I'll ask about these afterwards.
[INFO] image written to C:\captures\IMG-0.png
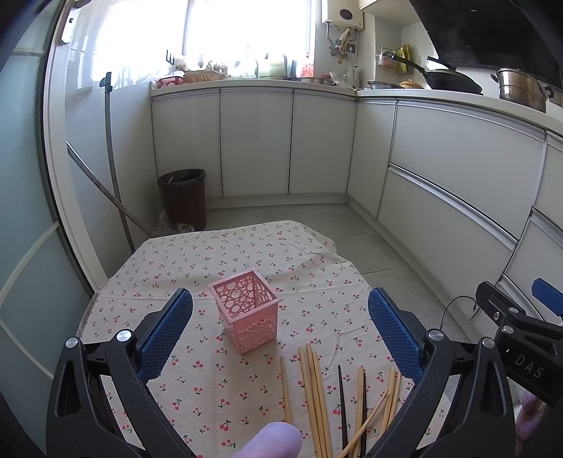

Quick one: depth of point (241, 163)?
About 1.198 m.
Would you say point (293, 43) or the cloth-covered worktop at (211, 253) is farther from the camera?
Point (293, 43).
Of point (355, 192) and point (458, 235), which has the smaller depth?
Point (458, 235).
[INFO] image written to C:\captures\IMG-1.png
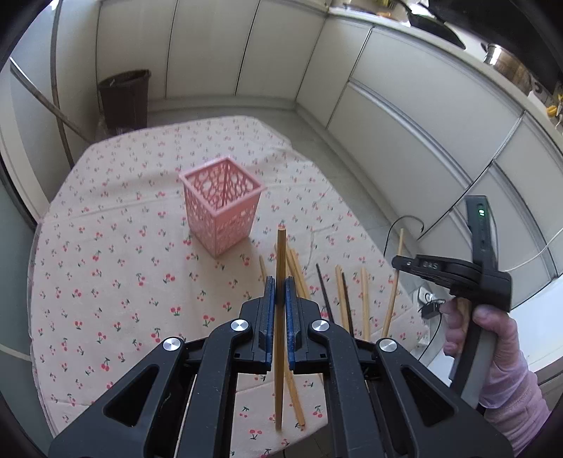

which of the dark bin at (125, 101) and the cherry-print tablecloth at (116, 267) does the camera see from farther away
The dark bin.
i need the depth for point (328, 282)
About 0.318 m.
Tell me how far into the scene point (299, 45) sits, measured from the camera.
About 0.905 m.
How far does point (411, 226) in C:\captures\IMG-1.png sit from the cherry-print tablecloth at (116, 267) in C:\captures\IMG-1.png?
About 0.897 m.
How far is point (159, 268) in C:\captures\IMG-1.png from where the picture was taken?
About 0.257 m.
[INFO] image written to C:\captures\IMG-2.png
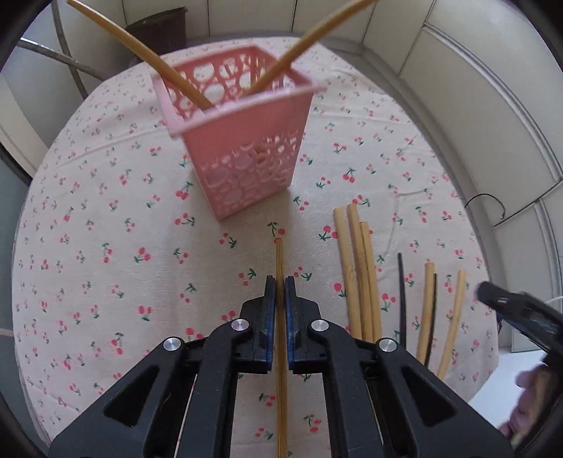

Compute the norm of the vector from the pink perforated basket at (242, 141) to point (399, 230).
About 0.158 m.
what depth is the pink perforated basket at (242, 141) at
About 0.101 m.
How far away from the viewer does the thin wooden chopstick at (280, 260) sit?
About 0.156 m.
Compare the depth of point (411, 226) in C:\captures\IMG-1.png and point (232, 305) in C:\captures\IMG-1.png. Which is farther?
Point (411, 226) in C:\captures\IMG-1.png.
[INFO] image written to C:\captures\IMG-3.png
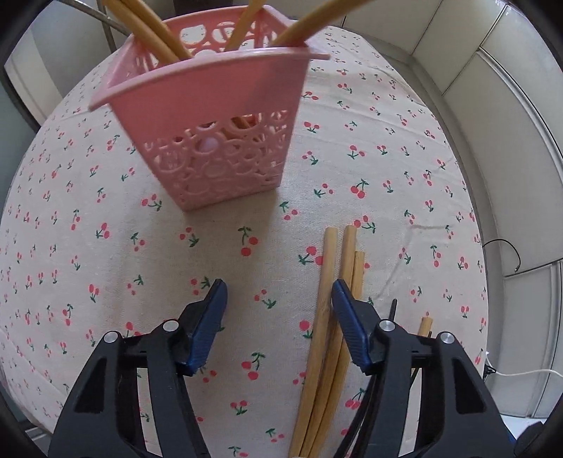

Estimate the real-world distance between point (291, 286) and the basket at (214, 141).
About 0.091 m.
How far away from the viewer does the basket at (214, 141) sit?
About 0.082 m.
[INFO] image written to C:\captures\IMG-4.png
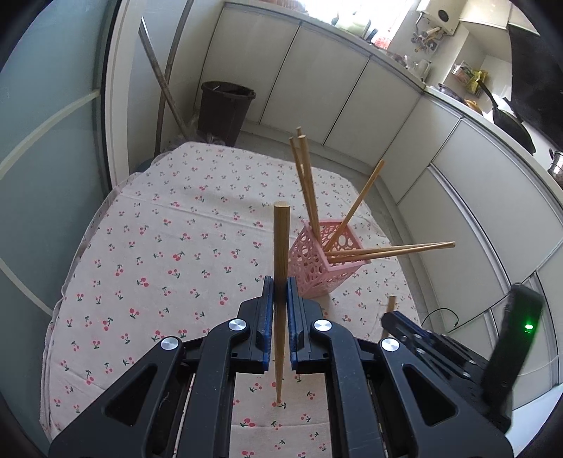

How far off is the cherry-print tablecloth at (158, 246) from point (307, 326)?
About 0.279 m.
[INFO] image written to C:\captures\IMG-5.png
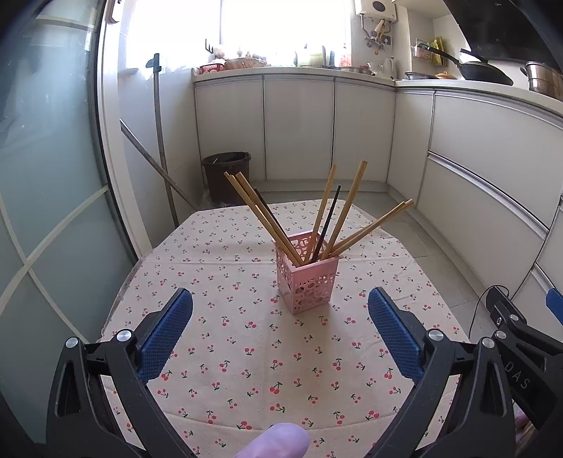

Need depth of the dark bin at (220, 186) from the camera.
About 1.042 m.
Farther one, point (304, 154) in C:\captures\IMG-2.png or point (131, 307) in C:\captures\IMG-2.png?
Point (304, 154) in C:\captures\IMG-2.png.
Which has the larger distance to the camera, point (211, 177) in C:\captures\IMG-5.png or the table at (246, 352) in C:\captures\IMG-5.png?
Point (211, 177) in C:\captures\IMG-5.png.
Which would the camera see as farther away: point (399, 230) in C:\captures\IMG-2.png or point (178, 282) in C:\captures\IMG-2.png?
Point (399, 230) in C:\captures\IMG-2.png.
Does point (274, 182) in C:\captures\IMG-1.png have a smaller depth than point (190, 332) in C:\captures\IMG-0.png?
No.
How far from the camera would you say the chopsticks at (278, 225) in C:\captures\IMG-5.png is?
About 0.297 m.
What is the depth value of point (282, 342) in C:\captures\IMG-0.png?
About 0.322 m.
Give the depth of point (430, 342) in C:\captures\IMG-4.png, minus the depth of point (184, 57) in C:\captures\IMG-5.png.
-0.650 m.
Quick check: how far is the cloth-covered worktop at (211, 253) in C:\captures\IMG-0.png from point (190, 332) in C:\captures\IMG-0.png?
About 0.222 m.
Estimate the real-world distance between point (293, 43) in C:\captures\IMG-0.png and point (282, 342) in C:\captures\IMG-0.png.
About 2.003 m.
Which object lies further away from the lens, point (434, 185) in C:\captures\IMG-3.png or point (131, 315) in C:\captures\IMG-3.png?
Point (434, 185) in C:\captures\IMG-3.png.
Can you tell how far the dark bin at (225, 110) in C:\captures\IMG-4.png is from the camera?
About 0.806 m.
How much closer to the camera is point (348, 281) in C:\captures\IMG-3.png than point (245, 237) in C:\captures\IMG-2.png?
0.034 m.
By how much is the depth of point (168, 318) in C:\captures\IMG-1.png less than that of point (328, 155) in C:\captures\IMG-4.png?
1.088 m.
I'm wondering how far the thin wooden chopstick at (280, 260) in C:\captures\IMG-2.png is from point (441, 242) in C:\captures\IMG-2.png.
About 0.170 m.
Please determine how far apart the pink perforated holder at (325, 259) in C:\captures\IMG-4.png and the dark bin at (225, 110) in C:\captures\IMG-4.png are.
About 0.836 m.
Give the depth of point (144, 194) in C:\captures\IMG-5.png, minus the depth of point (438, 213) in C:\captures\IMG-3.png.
0.492 m.
